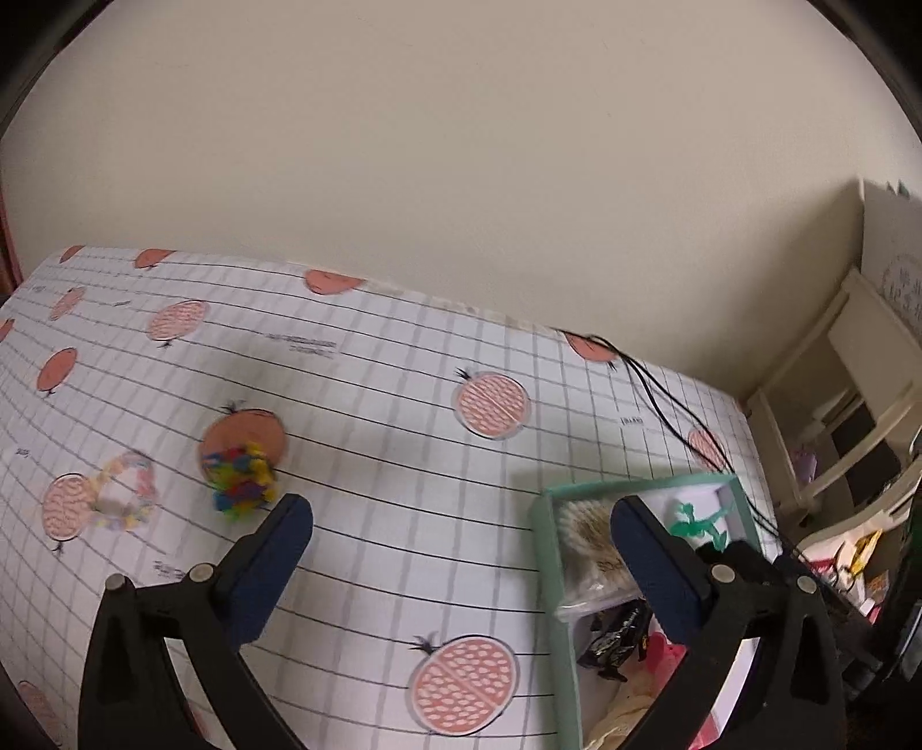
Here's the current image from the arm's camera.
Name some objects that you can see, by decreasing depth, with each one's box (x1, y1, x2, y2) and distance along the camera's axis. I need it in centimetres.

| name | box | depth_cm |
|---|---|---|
| green storage box | [530, 474, 761, 750] | 28.2 |
| green plastic toy | [668, 503, 731, 552] | 23.2 |
| black plastic package | [577, 599, 652, 682] | 16.9 |

